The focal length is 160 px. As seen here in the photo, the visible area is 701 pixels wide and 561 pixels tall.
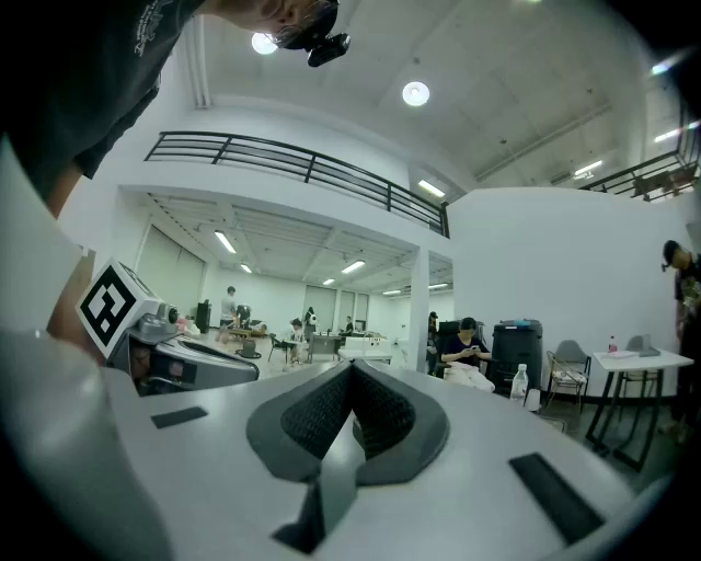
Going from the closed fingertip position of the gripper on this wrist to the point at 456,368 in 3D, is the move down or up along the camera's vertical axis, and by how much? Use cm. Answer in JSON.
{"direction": "down", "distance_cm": 83.5}

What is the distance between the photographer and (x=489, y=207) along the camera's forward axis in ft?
7.824

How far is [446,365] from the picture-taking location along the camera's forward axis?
1.480 metres

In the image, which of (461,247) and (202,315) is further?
(202,315)

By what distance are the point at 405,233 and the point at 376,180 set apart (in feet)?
4.180

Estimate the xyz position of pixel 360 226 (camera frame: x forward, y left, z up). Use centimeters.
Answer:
(237.8, -12.9, 78.6)

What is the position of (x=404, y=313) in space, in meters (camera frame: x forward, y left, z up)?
(6.147, -2.026, -1.334)

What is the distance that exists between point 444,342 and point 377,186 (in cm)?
280.6

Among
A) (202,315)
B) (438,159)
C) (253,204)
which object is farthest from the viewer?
(202,315)

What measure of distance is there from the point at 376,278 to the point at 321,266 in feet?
6.137

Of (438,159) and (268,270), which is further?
(268,270)

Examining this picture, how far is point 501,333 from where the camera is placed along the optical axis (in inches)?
57.88

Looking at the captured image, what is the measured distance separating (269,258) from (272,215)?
2358 mm

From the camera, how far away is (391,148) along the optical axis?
3280mm

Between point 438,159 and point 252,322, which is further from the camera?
point 252,322

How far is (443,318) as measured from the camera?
5240 millimetres

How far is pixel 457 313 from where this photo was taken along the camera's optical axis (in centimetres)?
276.5

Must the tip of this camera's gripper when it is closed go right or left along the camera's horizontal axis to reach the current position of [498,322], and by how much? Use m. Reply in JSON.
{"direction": "right", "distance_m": 2.277}

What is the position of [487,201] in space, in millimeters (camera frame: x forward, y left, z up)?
(2404, -2531, 1462)

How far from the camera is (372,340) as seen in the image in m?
5.200

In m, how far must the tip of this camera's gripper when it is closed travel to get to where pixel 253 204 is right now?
2.555

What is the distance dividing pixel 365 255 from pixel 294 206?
2.351 meters

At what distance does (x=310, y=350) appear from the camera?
398.5cm

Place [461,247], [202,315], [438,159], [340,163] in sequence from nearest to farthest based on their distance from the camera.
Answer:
[340,163] → [461,247] → [438,159] → [202,315]

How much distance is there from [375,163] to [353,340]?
4.932 m

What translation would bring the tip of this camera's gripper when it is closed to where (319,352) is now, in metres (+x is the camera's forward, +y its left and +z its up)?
(3.983, 0.855, -1.860)

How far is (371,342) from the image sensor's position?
516.6cm
